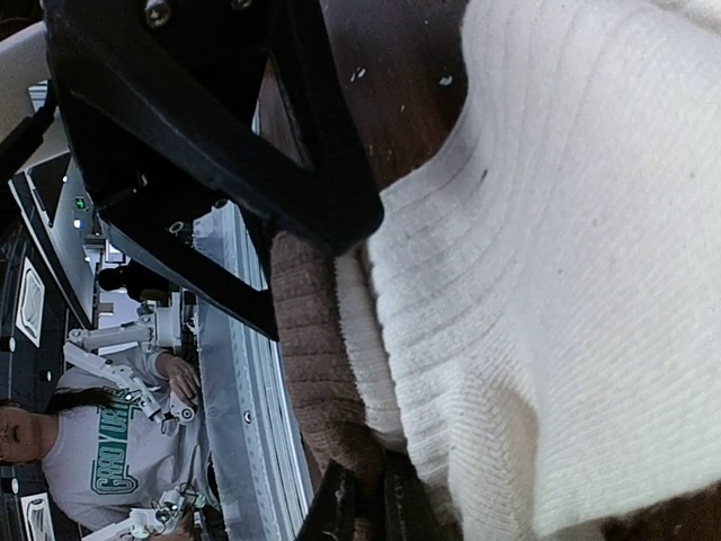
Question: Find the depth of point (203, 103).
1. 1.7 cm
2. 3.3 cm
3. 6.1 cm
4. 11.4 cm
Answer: 3.

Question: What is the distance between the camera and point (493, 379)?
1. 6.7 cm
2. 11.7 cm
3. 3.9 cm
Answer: 1.

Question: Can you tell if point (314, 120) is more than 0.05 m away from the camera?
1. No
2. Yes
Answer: 2.

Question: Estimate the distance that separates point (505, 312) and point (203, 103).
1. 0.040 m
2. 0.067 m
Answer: 2.

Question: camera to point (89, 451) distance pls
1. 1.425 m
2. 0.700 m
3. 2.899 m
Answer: 2.

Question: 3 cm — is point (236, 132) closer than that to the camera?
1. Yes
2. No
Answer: 2.

